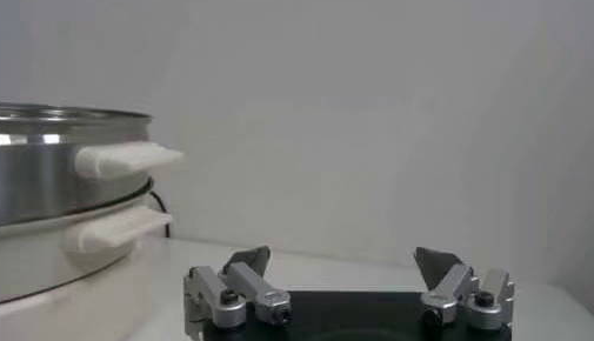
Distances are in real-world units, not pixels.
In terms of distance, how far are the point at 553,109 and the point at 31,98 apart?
873 mm

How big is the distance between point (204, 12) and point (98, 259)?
43.5 centimetres

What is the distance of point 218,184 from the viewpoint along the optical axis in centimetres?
65.9

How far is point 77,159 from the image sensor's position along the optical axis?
0.299 meters

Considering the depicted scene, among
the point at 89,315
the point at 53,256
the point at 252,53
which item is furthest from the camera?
the point at 252,53

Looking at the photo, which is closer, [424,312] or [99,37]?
[424,312]

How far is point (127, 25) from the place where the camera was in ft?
2.172

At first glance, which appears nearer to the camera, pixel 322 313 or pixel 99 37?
pixel 322 313

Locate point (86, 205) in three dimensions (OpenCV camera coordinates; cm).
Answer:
(-16.4, 2.7, 31.3)

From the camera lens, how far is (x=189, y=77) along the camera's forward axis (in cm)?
64.6

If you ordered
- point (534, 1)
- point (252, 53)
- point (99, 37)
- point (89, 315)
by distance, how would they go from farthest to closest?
point (99, 37), point (252, 53), point (534, 1), point (89, 315)

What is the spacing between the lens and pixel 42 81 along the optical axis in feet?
2.365

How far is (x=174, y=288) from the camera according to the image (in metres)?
0.510

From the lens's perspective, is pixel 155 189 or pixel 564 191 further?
pixel 155 189

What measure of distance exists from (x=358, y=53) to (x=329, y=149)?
15.2 centimetres

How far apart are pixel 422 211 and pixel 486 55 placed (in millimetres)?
243

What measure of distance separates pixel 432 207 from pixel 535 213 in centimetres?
14.7

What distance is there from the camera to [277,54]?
60.3 cm

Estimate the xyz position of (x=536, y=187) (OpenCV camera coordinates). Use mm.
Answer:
(346, 25, 529)

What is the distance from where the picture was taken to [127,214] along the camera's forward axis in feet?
1.140

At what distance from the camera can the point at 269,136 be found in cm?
62.4

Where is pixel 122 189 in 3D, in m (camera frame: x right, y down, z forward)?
(-0.150, 0.017, 0.344)

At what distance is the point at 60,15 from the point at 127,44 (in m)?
0.139
